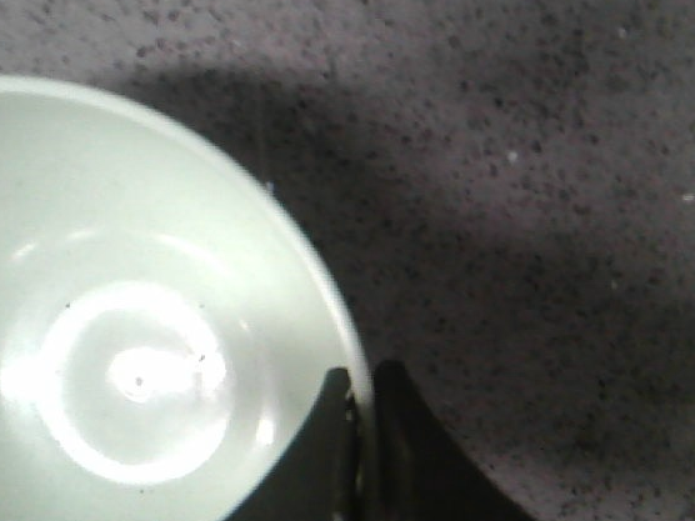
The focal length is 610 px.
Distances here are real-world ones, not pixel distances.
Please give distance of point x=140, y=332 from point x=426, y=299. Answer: around 7.4 centimetres
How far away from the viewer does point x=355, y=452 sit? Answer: around 9.0 centimetres
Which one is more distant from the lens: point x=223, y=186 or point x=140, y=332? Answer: point x=140, y=332
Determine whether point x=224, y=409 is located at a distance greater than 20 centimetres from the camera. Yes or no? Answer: no
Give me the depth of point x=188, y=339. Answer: around 15.9 centimetres
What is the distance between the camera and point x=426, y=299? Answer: around 16.3 centimetres
